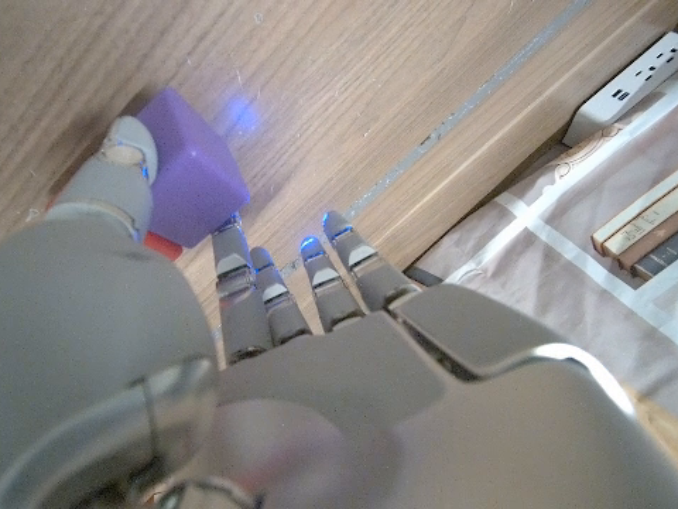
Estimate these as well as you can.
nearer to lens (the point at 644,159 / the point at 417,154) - The point at 417,154.
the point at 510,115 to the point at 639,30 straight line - 18.9 centimeters.
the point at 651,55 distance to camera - 48.4 centimeters.
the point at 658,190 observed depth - 46.3 centimeters.
